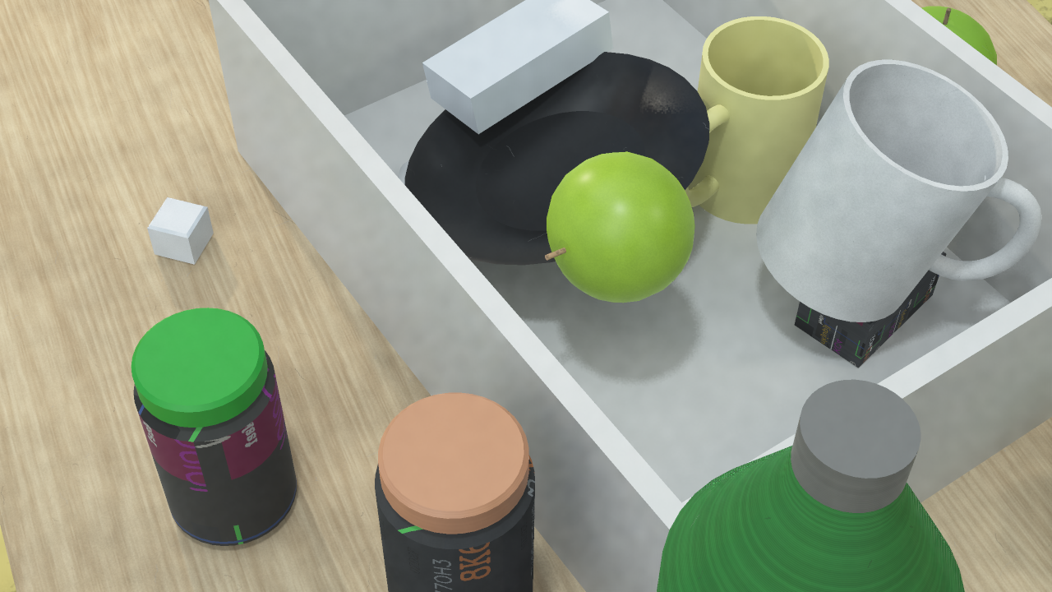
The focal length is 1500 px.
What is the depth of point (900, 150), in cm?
74.9
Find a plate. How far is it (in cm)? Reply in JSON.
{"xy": [546, 142], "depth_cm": 80.9}
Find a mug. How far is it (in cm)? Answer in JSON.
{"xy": [752, 122], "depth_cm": 77.9}
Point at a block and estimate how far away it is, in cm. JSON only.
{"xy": [516, 58], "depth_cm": 80.0}
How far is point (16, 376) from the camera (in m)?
0.769
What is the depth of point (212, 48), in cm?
93.4
